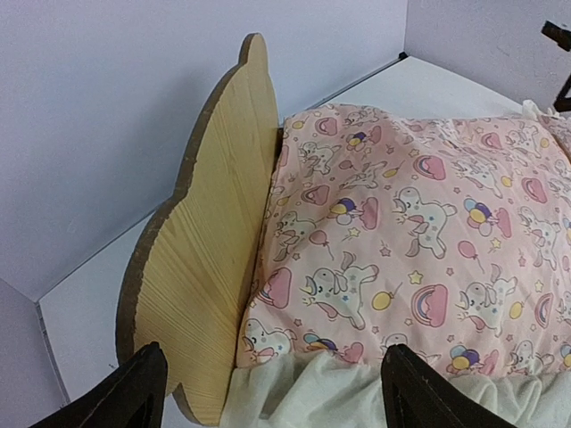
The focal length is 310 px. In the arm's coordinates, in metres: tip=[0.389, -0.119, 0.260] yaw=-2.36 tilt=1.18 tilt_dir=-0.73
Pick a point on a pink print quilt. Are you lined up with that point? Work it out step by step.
Pink print quilt: at (419, 234)
Where the gripper would land if lowered vertically: (300, 402)
Offset right in the image: about 0.110 m
Offset up in the image: about 0.123 m
Image right, in the arm's axes = (cos(yaw), sin(yaw)) = (cos(-2.36), sin(-2.36)) = (-0.710, -0.704)
Image up, in the arm's axes = (-sin(yaw), cos(yaw)) = (0.704, -0.710)
Move = offset right * image right + offset up * image up = 0.110 * (-0.710, -0.704) + 0.123 * (0.704, -0.710) = (0.008, -0.165) m
New position = tip + move = (0.389, -0.119) + (0.008, -0.165) = (0.397, -0.284) m
Length of the move = sqrt(0.008^2 + (-0.165)^2) = 0.165 m
Lined up (within 0.02 m)? 0.165 >= 0.02, so no
